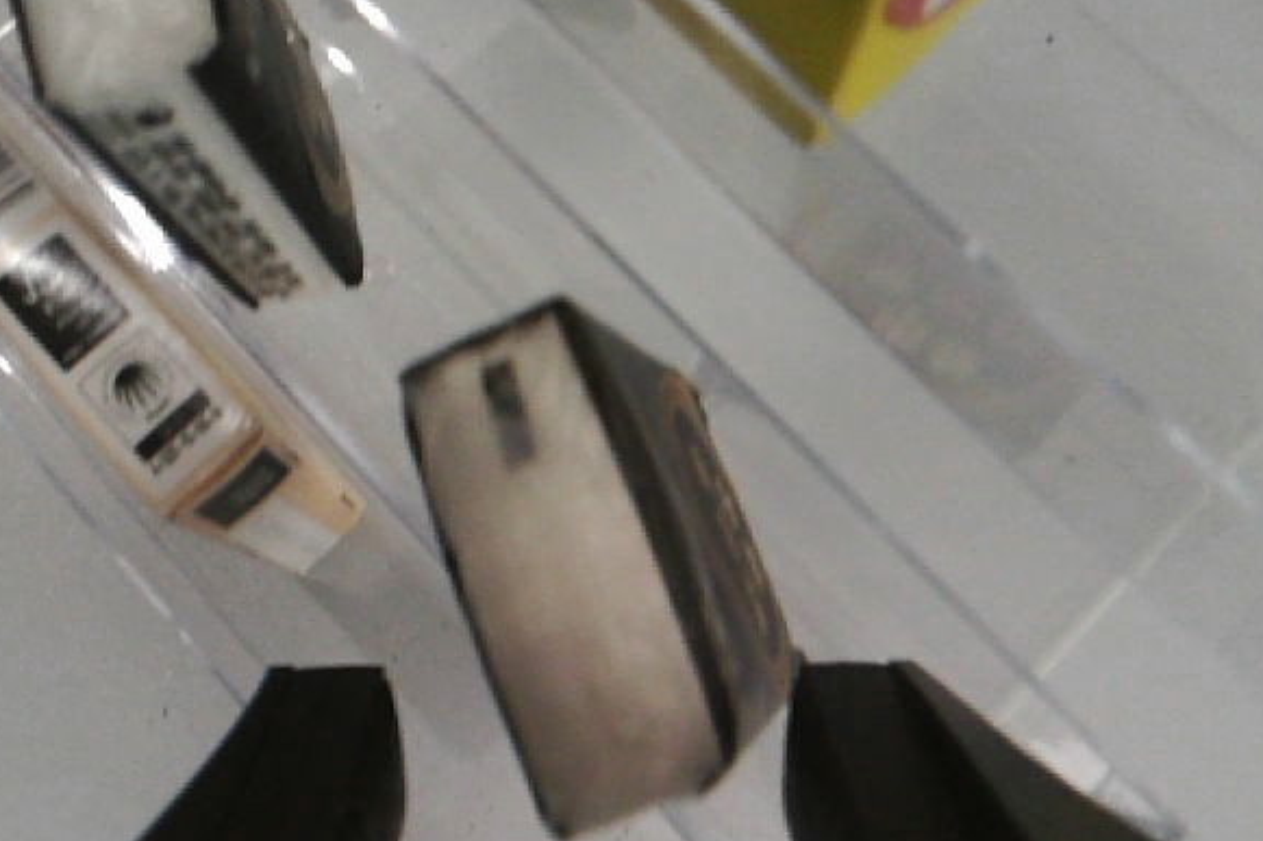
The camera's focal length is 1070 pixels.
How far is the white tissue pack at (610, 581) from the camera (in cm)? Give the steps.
True span ≈ 5.6 cm
Edges: (509, 319), (693, 796)
Span in pixels = √((693 - 509)² + (796 - 319)²) = 511 px
Distance = focal length × true span / span in pixels = 1070 × 5.6 / 511 = 11.7 cm
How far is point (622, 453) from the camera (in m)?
0.118
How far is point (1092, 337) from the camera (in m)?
0.280
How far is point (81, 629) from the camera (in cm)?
26.6
